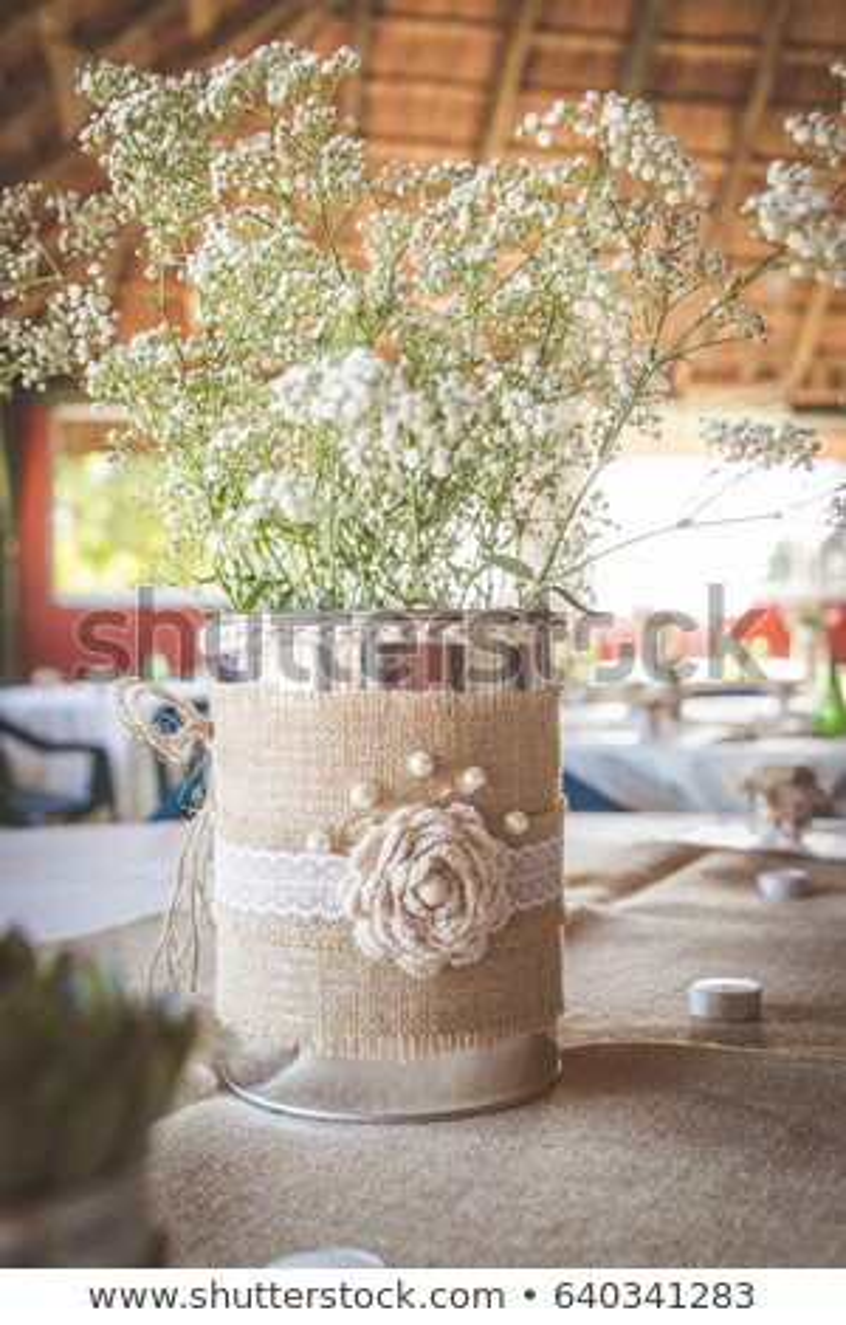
the white lace ribbon at (334, 878) distance from viewpoint:
93.7 cm
the burlap wrapped can at (387, 861) observed depth:
92.4 cm
depth reading for the twine bow at (201, 821):
106.0 cm
the twine bow at (201, 821) distance from the white lace ribbon at (334, 878):
14.2 cm
point (356, 1052) depth value:
93.8 cm
